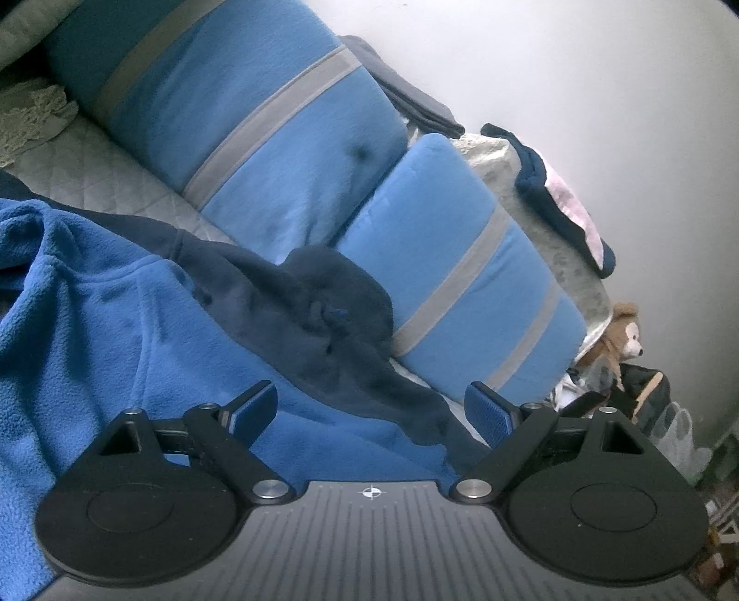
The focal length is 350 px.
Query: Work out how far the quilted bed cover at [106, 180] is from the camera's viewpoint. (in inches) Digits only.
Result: 11.4
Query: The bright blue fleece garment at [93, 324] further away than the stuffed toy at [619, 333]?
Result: No.
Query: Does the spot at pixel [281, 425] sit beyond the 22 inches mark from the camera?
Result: No.
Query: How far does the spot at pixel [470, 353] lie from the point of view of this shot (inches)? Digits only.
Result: 23.2
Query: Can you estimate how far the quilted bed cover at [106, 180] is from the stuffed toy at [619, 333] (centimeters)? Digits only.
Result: 129.7
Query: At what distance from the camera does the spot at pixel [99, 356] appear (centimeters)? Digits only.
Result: 15.6
